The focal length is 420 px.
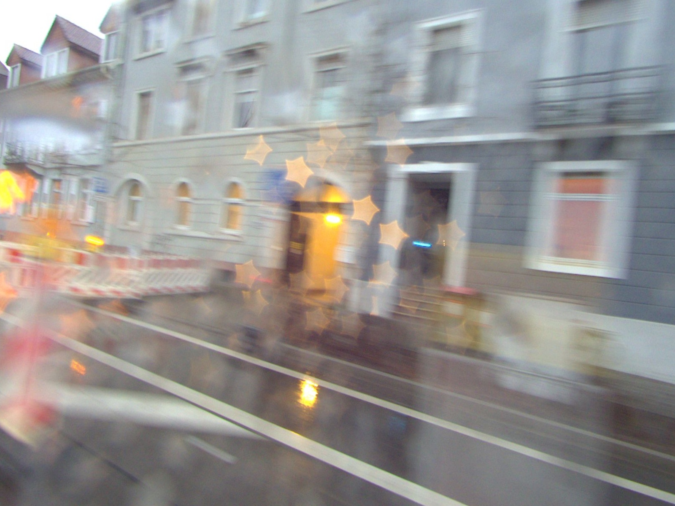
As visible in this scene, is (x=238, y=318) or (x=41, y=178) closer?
(x=238, y=318)

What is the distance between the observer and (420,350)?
23.1ft

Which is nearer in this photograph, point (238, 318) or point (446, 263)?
point (238, 318)

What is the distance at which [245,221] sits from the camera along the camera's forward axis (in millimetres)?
13948

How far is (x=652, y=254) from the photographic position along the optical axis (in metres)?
8.48

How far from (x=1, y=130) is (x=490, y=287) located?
97.1ft

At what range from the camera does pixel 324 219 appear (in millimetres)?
16214

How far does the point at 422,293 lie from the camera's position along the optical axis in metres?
11.5

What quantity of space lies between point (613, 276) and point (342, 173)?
22.9 feet

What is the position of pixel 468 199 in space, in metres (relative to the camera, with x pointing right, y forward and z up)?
(3.18, 10.35, 1.25)

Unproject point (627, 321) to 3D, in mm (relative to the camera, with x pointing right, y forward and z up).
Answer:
(5767, 8573, -1326)

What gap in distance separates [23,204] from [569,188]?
25.8 metres

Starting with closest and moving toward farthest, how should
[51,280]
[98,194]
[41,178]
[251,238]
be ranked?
[51,280] → [98,194] → [251,238] → [41,178]

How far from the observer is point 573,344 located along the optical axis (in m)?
5.88

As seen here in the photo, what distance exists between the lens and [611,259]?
29.0 ft

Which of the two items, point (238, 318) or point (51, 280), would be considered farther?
point (238, 318)

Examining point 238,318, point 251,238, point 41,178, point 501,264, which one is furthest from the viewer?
point 41,178

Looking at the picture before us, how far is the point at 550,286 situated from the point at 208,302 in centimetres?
835

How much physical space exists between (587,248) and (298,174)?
7870 millimetres

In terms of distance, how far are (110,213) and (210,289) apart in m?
9.39

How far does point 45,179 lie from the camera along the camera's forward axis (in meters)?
21.2

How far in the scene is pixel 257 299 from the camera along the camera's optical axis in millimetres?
13421

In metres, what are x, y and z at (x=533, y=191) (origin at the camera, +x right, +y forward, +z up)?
(4.39, 9.63, 1.33)
